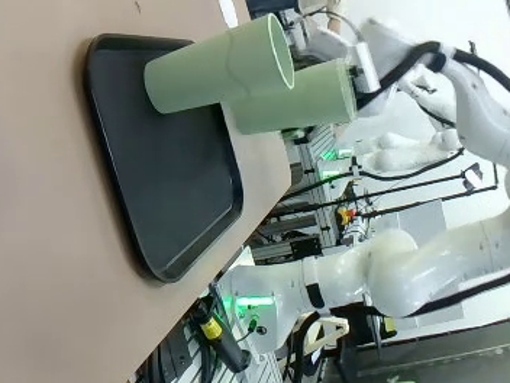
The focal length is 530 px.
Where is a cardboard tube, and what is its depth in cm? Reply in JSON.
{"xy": [241, 64], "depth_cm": 52.2}
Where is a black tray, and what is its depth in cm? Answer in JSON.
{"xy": [170, 164], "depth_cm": 61.0}
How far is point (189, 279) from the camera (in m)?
0.60
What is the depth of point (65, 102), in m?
0.43
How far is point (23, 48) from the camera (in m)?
0.38
